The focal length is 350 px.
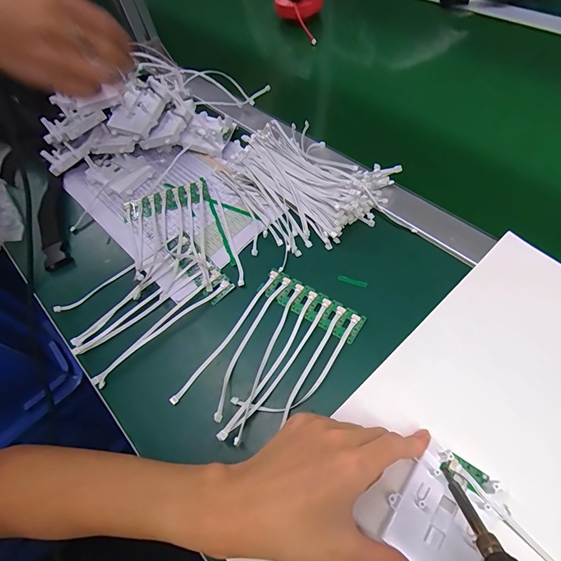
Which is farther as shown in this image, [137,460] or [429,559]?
[137,460]

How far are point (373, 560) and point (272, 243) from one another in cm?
28.7

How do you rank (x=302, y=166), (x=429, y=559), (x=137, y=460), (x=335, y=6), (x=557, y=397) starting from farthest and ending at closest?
(x=335, y=6)
(x=302, y=166)
(x=557, y=397)
(x=137, y=460)
(x=429, y=559)

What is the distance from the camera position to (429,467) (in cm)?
26.5

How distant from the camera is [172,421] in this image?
0.31 metres

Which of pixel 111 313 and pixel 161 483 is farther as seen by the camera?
pixel 111 313

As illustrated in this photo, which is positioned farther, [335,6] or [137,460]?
[335,6]

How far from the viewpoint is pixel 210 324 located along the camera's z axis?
358mm

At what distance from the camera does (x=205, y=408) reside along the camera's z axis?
0.32 meters

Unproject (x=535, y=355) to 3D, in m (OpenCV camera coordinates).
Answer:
(0.240, 0.071, 0.330)

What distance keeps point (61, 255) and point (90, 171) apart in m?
0.14

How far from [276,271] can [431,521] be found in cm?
24.7

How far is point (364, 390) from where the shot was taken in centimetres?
31.0

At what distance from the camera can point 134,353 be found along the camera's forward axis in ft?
1.14

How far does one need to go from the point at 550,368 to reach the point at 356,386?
184mm

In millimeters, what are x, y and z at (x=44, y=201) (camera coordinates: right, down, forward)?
(-313, -105, 462)

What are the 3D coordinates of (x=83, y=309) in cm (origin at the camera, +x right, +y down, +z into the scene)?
(-21.7, 3.2, 38.4)

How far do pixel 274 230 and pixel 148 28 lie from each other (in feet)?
1.33

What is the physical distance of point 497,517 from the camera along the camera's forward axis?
0.25 metres

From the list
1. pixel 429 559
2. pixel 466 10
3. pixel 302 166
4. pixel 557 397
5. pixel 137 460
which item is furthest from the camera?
pixel 466 10

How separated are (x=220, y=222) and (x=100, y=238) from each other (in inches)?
5.99

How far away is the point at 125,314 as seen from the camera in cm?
37.2

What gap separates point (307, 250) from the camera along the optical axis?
387mm
